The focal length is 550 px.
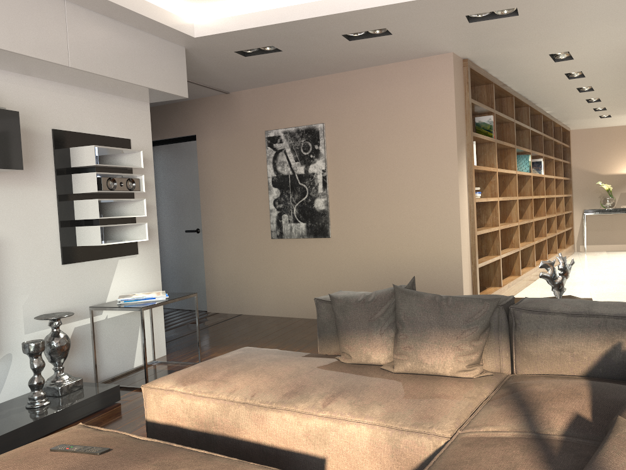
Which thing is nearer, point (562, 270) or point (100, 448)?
point (100, 448)

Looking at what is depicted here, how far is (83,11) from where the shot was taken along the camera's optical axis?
3.65m

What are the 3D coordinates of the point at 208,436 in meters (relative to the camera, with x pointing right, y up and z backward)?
(-0.44, -0.86, -2.45)

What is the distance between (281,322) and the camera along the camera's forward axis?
5863 mm

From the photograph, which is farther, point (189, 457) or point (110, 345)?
point (110, 345)

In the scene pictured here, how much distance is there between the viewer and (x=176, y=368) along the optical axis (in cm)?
438

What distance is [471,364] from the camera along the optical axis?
2.34 meters

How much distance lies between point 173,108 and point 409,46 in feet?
10.8

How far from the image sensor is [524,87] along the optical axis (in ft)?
21.2

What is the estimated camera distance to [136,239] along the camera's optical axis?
439cm

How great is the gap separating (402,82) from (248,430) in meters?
3.76

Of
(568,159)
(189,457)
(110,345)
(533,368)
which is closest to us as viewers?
(189,457)

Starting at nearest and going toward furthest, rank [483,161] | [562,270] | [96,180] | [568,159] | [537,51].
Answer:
[562,270] → [96,180] → [537,51] → [483,161] → [568,159]

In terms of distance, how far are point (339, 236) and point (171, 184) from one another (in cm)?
248

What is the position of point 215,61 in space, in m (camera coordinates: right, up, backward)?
(-0.85, 1.53, -5.00)

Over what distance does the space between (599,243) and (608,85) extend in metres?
5.19

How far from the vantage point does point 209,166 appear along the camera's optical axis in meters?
6.57

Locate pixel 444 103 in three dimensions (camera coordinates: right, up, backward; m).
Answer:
(1.19, 1.20, -4.92)

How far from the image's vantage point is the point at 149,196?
4706 mm

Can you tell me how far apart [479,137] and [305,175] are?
1817 millimetres

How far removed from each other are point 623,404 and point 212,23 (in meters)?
3.72

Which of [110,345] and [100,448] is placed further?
[110,345]

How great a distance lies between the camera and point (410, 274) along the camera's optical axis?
5237mm
